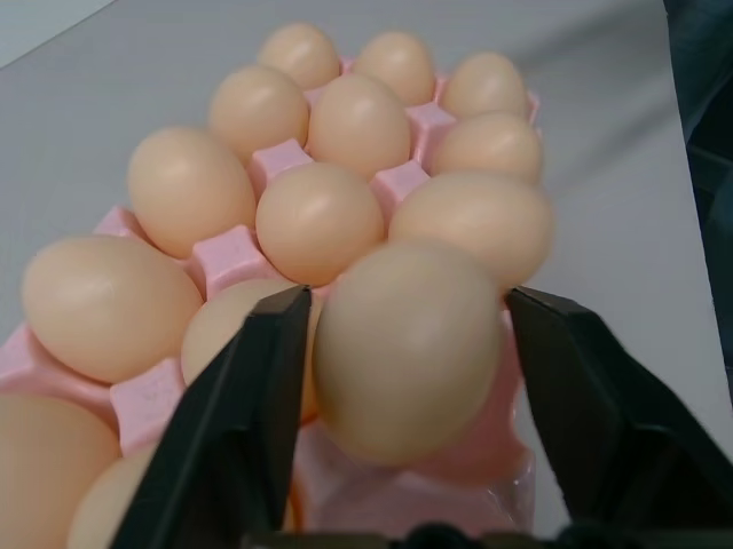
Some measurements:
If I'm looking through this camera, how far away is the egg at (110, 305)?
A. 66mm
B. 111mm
B
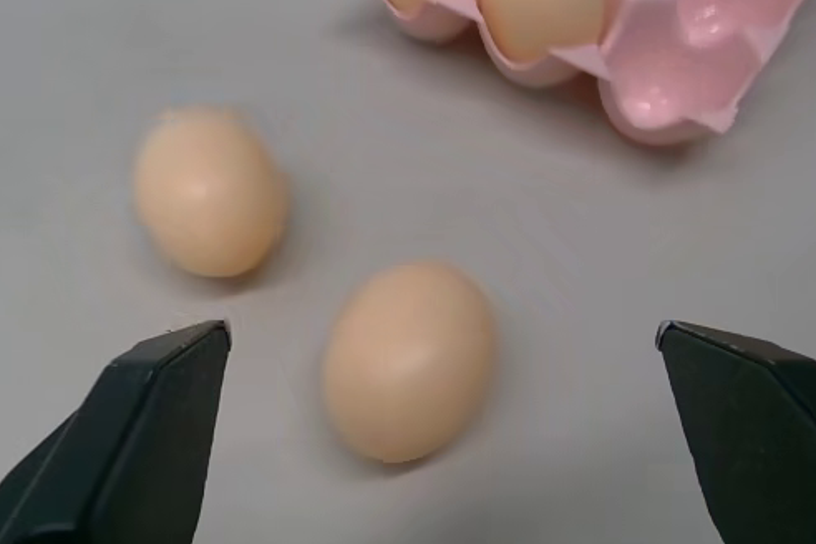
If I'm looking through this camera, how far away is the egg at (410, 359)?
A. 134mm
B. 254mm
A
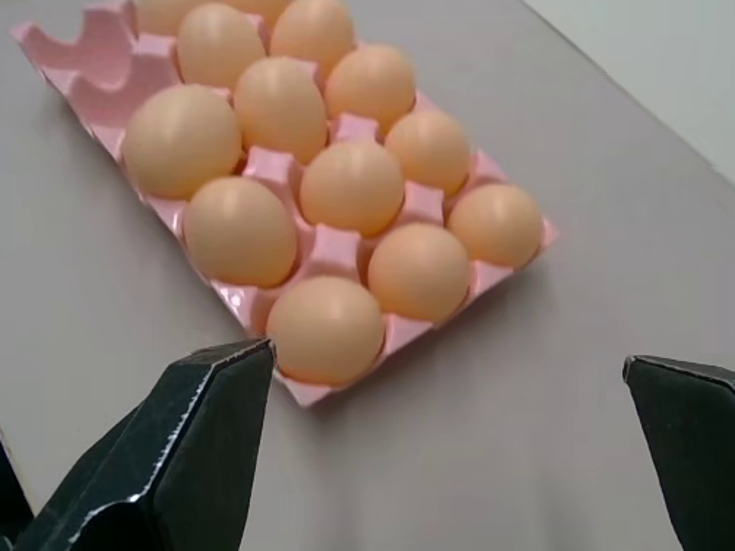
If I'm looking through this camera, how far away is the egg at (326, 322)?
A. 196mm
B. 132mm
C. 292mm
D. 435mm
A
